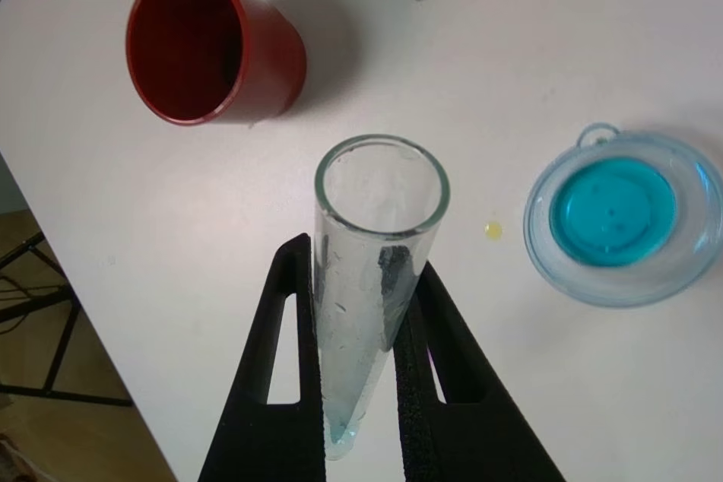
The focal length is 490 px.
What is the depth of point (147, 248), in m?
0.43
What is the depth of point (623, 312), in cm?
29.0
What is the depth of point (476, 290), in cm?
32.2
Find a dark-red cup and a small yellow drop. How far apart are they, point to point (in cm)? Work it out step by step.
Dark-red cup: pixel (217, 54), depth ~ 34.3 cm
Small yellow drop: pixel (493, 229), depth ~ 30.9 cm
Difference in the image plane ~ 22.0 cm
Depth difference = 34.3 - 30.9 = 3.4 cm
Straight-line distance = sqrt(difference in the image plane**2 + depth difference**2) = sqrt(22.0**2 + 3.4**2) = 22.3 cm
